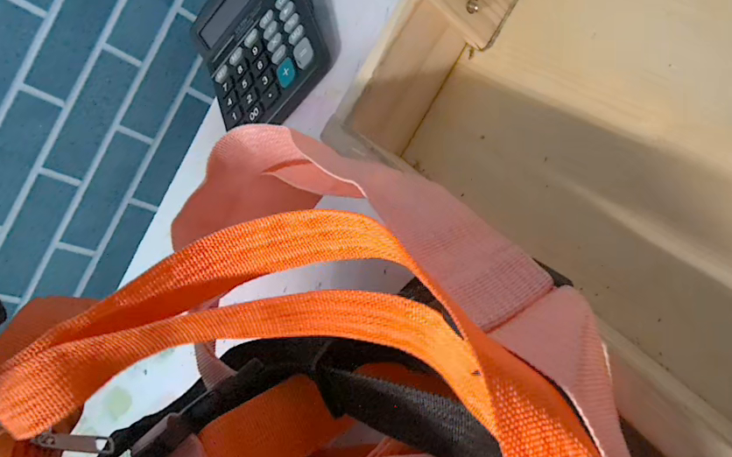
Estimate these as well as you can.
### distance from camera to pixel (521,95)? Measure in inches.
12.4 inches

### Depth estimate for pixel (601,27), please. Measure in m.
0.286 meters

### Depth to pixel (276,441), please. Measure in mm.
298 millimeters

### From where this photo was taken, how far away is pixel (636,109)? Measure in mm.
258 millimeters

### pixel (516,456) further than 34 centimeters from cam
no

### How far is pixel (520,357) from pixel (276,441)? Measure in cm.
15.9 centimeters

